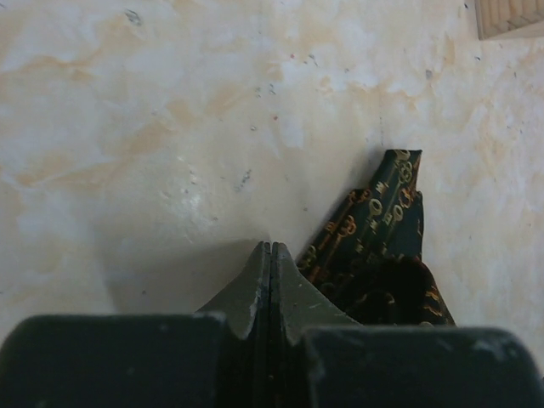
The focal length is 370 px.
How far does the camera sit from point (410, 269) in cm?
16.6

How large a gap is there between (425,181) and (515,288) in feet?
0.474

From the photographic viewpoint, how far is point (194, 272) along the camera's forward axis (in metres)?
0.137

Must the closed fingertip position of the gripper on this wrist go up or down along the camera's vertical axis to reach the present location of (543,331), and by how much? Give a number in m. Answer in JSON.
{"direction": "down", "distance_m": 0.091}

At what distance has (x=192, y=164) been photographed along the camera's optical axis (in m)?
0.136

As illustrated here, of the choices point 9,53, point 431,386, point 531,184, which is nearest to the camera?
point 431,386

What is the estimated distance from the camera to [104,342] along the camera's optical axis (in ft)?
0.105

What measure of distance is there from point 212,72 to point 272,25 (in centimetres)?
3.6

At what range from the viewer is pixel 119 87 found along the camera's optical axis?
121 mm

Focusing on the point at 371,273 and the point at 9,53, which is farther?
the point at 371,273

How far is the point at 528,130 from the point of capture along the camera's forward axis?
0.289 meters

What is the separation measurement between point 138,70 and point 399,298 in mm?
137

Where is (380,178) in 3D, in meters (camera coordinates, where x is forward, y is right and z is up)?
(0.182, 0.054, 0.013)

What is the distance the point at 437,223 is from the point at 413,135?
57mm

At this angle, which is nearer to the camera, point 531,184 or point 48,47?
point 48,47

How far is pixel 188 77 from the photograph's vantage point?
0.134 meters

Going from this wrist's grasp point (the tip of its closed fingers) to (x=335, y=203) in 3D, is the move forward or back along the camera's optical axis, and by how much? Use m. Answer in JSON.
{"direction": "forward", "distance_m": 0.027}

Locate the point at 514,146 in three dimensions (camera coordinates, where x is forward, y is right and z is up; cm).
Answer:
(27.6, 18.4, 4.3)

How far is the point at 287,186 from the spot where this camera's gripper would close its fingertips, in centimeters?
3.0

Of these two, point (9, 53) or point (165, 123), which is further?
point (165, 123)

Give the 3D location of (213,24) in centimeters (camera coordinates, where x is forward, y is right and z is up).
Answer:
(13.9, -2.2, 6.8)

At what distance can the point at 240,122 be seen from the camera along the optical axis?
0.147m

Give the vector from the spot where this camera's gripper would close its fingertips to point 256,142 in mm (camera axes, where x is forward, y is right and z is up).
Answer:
(2, -6, 45)

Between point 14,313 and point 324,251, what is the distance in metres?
0.116

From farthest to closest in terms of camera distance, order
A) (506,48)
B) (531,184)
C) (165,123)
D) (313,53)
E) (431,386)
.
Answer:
1. (531,184)
2. (506,48)
3. (313,53)
4. (165,123)
5. (431,386)

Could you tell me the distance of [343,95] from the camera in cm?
17.7
